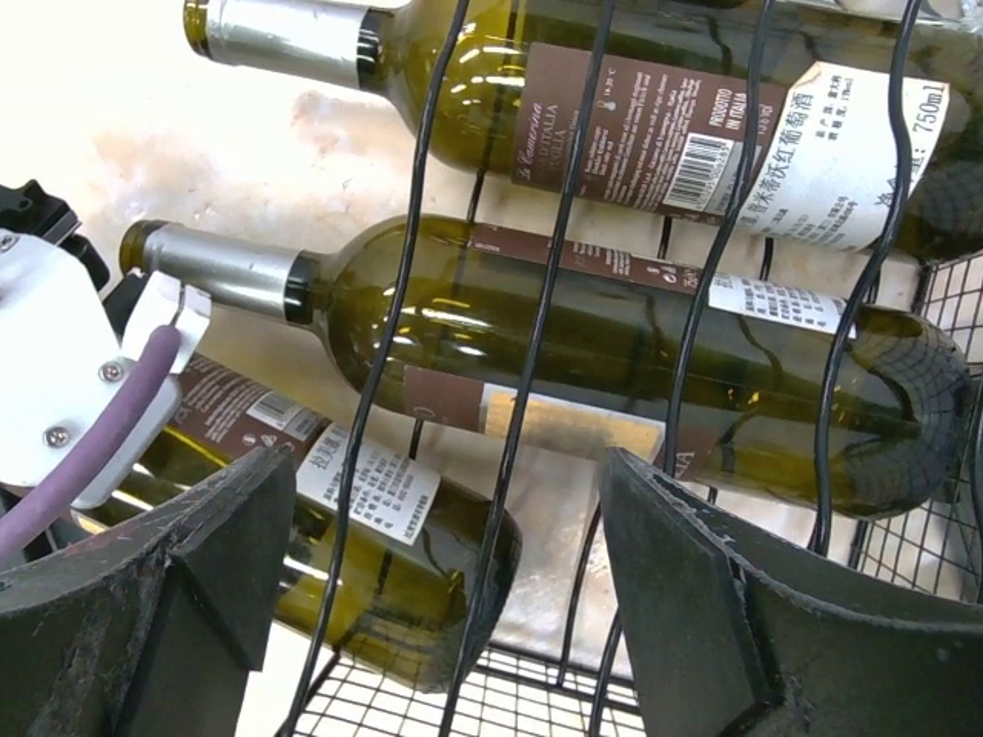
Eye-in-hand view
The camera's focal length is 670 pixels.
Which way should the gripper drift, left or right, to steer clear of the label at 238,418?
Right.
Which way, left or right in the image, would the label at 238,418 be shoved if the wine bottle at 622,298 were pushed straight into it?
Left.
